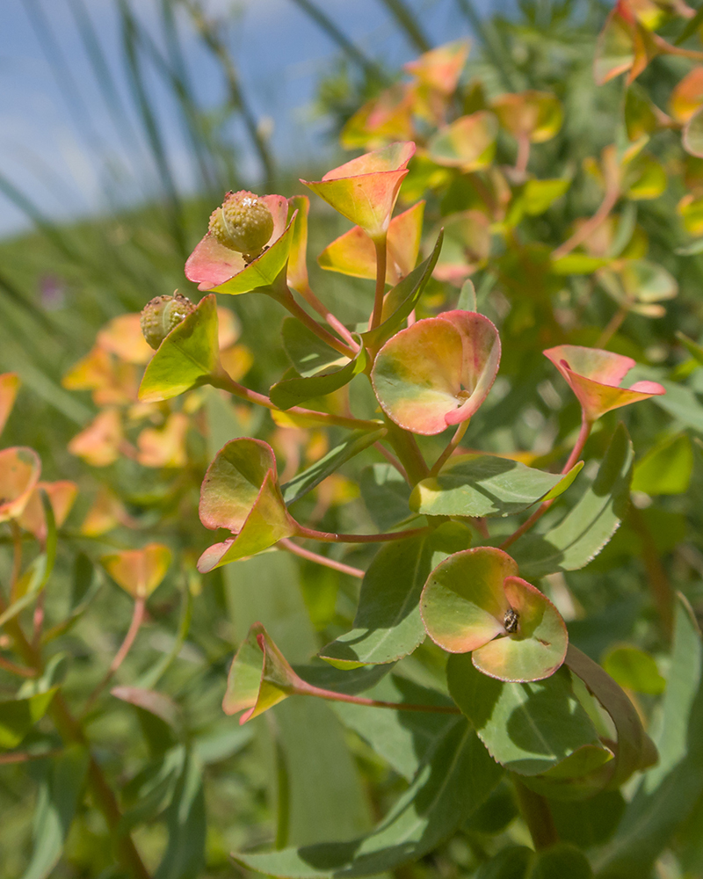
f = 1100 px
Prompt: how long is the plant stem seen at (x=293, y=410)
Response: Measured end to end, the plant stem seen at (x=293, y=410) is approximately 0.7 inches.

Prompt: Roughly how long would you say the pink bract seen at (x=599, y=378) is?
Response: The object referred to as the pink bract seen at (x=599, y=378) is roughly 0.5 inches long.

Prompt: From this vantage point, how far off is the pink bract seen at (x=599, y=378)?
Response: From the lens, the pink bract seen at (x=599, y=378) is about 4.3 inches away.

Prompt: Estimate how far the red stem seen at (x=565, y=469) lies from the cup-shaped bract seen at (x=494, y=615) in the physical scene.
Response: Measured point to point, the cup-shaped bract seen at (x=494, y=615) and the red stem seen at (x=565, y=469) are 0.7 inches apart.

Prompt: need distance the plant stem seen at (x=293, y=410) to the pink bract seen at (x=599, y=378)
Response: The segment joining the plant stem seen at (x=293, y=410) and the pink bract seen at (x=599, y=378) has a length of 1.2 inches.

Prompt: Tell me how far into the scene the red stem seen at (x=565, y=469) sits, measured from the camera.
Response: The red stem seen at (x=565, y=469) is at a depth of 4.4 inches.

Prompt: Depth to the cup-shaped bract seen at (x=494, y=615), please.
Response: The estimated depth of the cup-shaped bract seen at (x=494, y=615) from the camera is 4.1 inches.

